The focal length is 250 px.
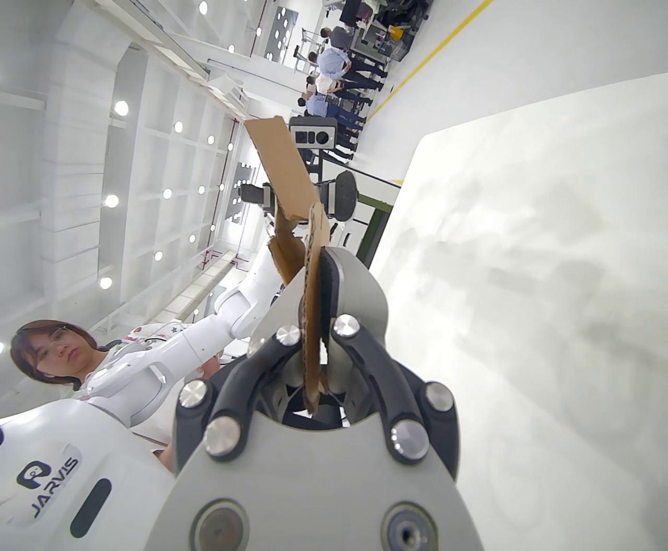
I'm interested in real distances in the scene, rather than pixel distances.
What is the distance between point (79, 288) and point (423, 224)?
5.742 meters

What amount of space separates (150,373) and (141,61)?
5.569m

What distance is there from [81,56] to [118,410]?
16.572 ft

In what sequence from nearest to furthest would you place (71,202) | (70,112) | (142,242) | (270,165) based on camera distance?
(270,165) → (70,112) → (71,202) → (142,242)

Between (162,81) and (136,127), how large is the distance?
0.980 metres

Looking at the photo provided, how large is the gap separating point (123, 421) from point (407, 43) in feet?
13.578

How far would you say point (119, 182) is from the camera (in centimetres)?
420.3

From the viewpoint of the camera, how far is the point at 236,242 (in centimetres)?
683.3

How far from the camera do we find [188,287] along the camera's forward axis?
20.571 feet

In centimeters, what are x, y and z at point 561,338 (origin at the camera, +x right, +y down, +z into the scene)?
(20.1, 6.9, 19.9)

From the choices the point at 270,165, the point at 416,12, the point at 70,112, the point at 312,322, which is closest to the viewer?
the point at 312,322

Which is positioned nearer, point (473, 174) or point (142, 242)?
point (473, 174)

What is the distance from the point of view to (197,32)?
14.221 ft

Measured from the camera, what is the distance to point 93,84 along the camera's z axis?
10.885ft

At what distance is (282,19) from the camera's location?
5512mm

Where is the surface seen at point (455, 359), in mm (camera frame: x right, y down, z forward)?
(165, 130, 314)

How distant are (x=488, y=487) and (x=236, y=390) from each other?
12.01 inches

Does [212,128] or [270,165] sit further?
[212,128]

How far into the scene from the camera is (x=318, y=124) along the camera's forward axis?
12.98 inches

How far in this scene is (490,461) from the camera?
22.7 centimetres

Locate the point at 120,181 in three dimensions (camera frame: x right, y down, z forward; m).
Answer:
(-3.711, -1.380, 4.199)

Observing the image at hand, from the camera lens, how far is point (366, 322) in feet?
0.305

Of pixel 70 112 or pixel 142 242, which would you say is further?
pixel 142 242
